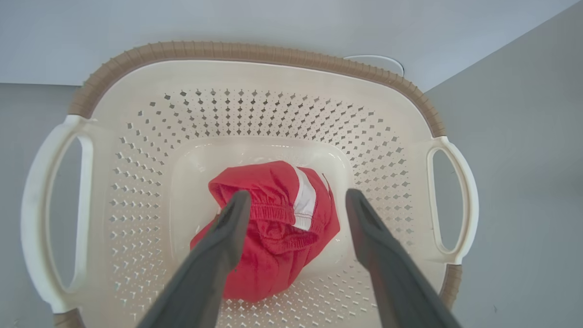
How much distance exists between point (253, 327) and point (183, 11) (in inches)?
10.11

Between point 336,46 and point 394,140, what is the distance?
0.103 meters

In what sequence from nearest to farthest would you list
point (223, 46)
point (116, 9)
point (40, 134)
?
point (116, 9) → point (223, 46) → point (40, 134)

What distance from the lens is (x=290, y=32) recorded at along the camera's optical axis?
20.1 centimetres

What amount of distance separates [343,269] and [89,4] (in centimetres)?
31.3

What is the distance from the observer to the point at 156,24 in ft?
0.596

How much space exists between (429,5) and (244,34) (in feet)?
0.471

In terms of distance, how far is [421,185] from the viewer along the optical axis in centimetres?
20.4

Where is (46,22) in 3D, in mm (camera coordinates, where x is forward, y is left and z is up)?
(169, 177, 102)

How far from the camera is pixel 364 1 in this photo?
0.172 metres

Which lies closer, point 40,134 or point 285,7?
point 285,7

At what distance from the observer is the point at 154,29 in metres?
0.186

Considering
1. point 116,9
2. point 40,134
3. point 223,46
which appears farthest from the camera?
point 40,134

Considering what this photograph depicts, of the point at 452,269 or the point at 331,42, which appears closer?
the point at 452,269

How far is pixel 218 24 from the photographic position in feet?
0.613

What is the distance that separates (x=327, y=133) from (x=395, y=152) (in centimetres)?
8.5

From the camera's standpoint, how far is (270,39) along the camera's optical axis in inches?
8.17

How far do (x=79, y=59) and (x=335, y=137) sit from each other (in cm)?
25.9

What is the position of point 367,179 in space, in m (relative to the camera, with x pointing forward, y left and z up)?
(0.260, -0.084, -0.017)

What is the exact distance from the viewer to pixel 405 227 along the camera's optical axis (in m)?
0.215

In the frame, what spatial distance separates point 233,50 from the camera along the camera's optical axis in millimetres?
201

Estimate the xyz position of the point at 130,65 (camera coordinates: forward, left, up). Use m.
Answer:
(0.177, 0.117, 0.072)
